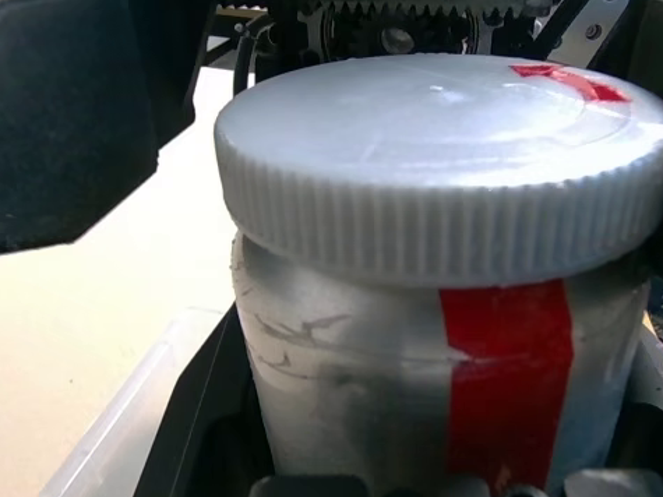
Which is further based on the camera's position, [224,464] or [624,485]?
[224,464]

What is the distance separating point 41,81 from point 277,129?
0.03 metres

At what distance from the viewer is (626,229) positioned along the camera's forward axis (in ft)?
0.19

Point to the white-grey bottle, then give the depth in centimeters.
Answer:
(388, 383), 6.6 centimeters

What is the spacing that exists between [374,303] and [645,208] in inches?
1.29

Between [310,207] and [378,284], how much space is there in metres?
0.01

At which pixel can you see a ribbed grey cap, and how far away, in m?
(444, 158), 0.060 m

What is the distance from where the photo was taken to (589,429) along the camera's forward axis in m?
0.07

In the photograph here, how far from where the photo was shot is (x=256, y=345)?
0.08 m

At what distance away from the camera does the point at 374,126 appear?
0.226 feet

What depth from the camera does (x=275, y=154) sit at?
63mm

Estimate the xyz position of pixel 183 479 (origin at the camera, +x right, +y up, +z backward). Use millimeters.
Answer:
(-20, -31, -76)

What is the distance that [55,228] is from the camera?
0.230 feet

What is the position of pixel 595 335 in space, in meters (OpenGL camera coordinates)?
(0.032, -0.011, -0.065)

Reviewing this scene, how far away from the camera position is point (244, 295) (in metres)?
0.08

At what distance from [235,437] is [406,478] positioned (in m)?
0.03

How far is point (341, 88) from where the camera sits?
8.3cm
